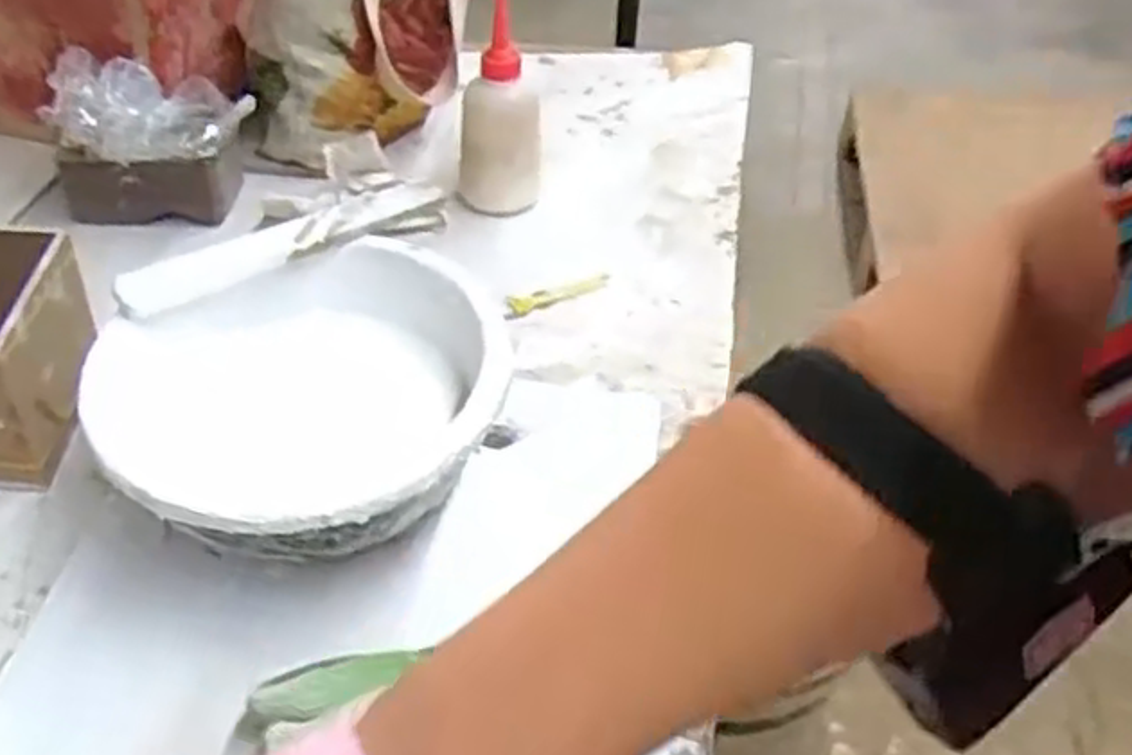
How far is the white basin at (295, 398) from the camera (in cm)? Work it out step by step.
Endpoints: (77, 396), (507, 396)
Real size ~ 23.4 cm
Size in pixels = 507 - 77 = 430 px
Focal length ~ 1120 px
Distance = focal length * real size / size in pixels = 1120 * 23.4 / 430 = 60.9 cm
